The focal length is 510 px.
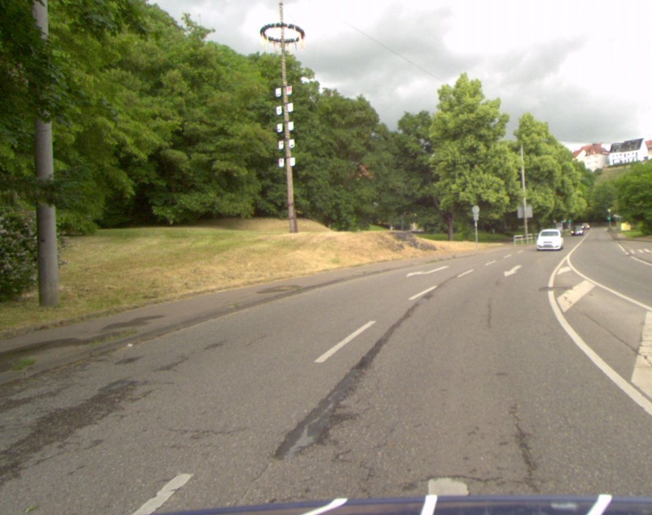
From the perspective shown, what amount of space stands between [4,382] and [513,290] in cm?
1087

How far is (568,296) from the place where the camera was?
445 inches

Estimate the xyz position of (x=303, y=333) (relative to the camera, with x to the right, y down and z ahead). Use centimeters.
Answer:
(-28, 130, 917)

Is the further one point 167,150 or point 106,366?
point 167,150

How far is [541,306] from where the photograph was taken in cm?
1043

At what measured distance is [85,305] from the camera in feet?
40.9

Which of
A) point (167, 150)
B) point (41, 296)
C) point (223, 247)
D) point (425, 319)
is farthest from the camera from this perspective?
point (167, 150)

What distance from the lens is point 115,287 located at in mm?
14526

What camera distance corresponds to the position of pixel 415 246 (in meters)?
30.5

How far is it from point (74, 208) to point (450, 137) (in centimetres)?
3958

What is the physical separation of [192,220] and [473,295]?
31669 millimetres

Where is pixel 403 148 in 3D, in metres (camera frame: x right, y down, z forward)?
(9.96, -13.40, 62.29)

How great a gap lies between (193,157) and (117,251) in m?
17.7

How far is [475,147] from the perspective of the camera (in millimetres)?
44880

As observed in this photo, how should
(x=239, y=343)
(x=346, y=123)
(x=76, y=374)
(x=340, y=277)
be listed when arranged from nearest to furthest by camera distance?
1. (x=76, y=374)
2. (x=239, y=343)
3. (x=340, y=277)
4. (x=346, y=123)

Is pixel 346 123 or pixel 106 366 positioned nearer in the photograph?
pixel 106 366

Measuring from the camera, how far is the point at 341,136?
59.2 meters

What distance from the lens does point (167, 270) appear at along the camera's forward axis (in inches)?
692

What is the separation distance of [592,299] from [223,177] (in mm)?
35095

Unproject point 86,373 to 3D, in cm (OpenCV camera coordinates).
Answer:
(-297, 148, 752)

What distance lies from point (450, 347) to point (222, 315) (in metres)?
5.25

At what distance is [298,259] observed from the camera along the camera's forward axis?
22660 mm
